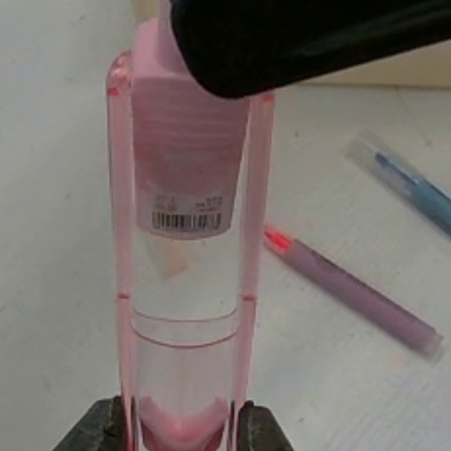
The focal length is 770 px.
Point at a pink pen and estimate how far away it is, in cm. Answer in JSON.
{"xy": [192, 149], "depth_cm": 11.7}
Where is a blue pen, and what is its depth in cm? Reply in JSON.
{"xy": [369, 153], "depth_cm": 37.5}
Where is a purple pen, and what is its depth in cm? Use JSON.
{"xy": [295, 252], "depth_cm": 35.6}
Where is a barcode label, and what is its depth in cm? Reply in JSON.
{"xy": [182, 223], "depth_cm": 12.2}
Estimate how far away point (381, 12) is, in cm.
8.0
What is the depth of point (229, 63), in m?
0.08
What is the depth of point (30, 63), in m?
0.39
